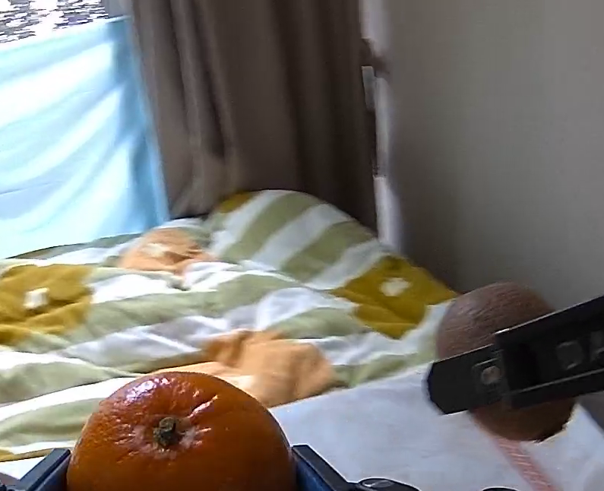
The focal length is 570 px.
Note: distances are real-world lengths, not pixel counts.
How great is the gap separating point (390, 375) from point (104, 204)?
1.072 metres

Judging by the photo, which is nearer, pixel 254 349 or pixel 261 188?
pixel 254 349

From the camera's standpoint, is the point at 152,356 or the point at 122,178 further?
the point at 122,178

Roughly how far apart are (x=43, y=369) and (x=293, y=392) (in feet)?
1.359

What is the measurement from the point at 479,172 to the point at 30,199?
1197 mm

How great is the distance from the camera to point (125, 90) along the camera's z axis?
1509mm

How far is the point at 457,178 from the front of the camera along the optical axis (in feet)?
4.241

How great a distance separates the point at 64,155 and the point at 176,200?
0.365 metres

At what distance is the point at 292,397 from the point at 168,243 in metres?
0.617

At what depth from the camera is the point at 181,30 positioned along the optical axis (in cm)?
125.3

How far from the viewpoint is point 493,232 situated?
1204 mm

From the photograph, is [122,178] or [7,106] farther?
[122,178]

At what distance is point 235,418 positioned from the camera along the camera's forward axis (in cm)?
12.0

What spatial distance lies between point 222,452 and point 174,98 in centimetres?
133.1

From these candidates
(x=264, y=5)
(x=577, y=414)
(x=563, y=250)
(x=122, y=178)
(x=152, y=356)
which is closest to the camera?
(x=577, y=414)

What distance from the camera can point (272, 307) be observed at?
0.990m

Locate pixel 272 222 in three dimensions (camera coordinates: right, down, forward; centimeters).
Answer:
(-6.6, -5.2, 128.1)

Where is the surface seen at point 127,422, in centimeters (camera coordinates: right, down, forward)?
(-3.8, 3.9, 11.7)

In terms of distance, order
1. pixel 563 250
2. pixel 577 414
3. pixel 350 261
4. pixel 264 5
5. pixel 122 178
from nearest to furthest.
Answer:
pixel 577 414, pixel 563 250, pixel 350 261, pixel 264 5, pixel 122 178

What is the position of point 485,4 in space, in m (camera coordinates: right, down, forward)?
(0.395, -0.500, 1.057)

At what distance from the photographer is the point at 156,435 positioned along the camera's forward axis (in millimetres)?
114

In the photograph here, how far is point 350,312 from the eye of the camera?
1004 mm

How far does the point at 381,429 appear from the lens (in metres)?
0.479
